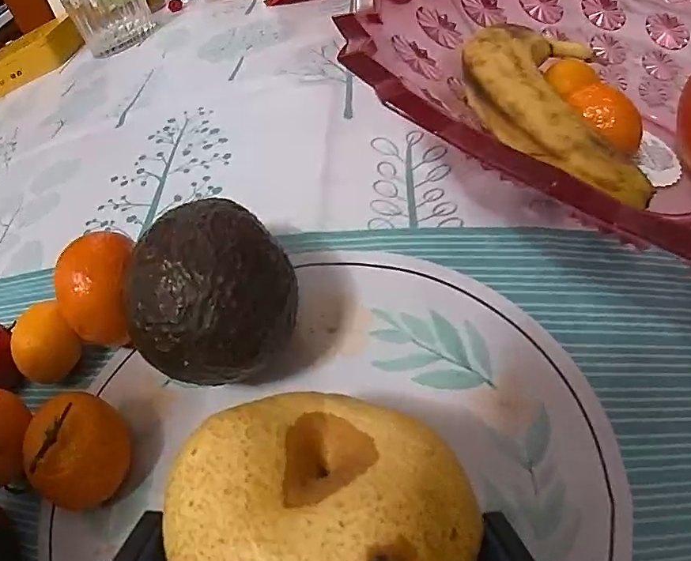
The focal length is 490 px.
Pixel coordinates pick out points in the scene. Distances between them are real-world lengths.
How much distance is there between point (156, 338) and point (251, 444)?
0.185ft

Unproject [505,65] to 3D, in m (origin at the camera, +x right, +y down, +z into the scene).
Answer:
(0.065, -0.092, 0.179)

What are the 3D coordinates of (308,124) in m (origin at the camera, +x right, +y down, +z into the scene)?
(-0.019, -0.087, 0.257)

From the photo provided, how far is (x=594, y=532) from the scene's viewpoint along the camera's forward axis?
0.373 feet

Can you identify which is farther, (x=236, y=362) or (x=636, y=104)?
(x=636, y=104)

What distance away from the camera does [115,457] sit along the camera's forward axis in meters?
0.132

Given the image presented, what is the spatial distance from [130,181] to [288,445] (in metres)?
0.218

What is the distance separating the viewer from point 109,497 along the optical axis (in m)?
0.132

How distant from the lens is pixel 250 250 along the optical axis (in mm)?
137

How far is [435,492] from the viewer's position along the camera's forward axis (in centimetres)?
8.5

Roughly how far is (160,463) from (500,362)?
120 millimetres

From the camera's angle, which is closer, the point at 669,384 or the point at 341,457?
the point at 341,457

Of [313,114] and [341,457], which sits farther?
[313,114]

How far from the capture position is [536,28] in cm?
24.8

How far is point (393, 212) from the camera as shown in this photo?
0.203 meters

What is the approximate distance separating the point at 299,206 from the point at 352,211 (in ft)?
0.081

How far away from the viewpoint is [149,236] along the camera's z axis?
14.8cm
